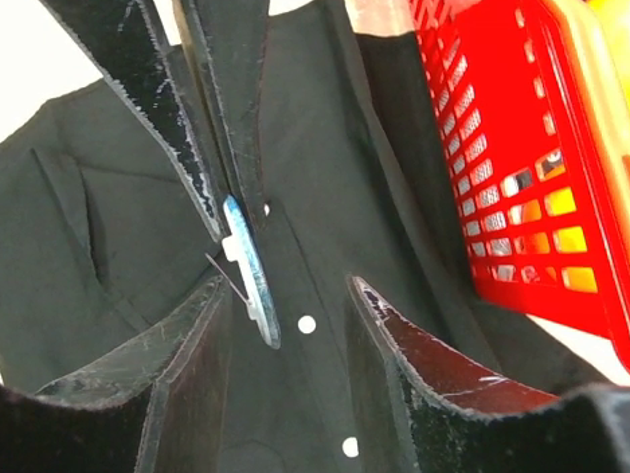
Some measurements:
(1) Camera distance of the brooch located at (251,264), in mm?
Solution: roughly 134 mm
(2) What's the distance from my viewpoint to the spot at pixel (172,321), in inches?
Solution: roughly 4.2 in
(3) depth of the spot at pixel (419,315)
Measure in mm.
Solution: roughly 381 mm
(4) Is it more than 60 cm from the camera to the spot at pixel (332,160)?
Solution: no
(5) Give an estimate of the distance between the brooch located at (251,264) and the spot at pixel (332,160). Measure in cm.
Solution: roughly 27.0 cm
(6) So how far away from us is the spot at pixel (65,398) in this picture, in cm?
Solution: roughly 6.7 cm
